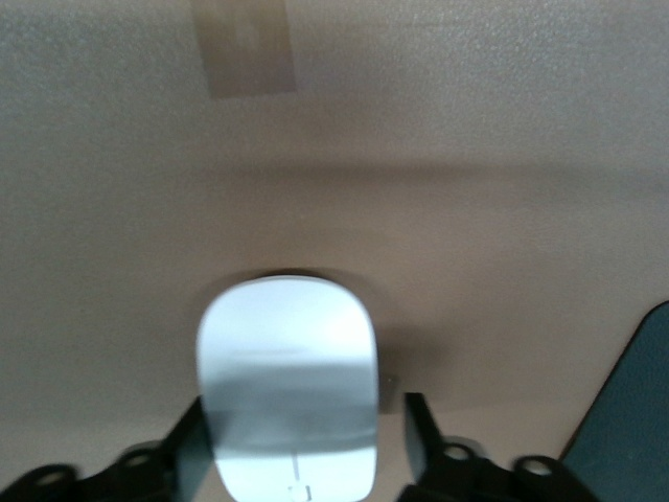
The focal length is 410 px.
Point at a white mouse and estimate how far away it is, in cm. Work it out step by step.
Position in the image: (289, 371)
Edge pixels: (201, 388), (377, 388)
Size in the image = 377 − 201 = 176 px
Actual size ≈ 6.0 cm
Distance = focal length × actual size ÷ size in the image = 410 × 6.0 ÷ 176 = 14.0 cm
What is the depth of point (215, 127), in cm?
11.7
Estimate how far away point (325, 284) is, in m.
0.13
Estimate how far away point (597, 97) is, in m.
0.12
